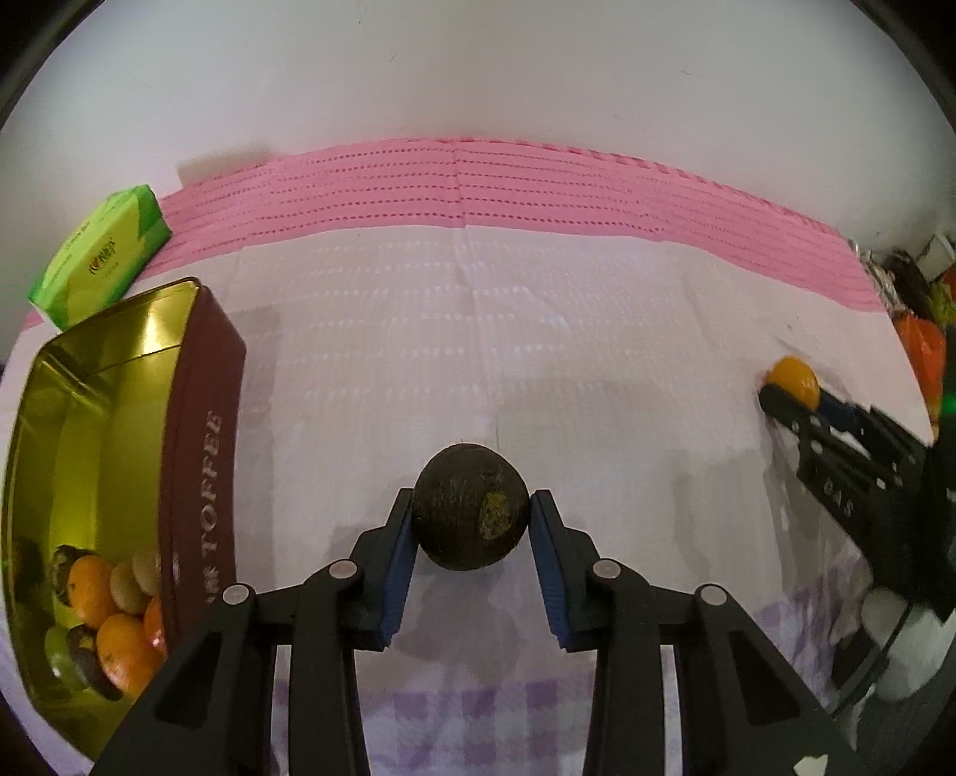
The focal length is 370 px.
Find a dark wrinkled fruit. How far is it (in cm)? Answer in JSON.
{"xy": [469, 499], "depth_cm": 9.8}
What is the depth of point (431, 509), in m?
0.097
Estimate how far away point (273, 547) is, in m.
0.125
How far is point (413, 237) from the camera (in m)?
0.206
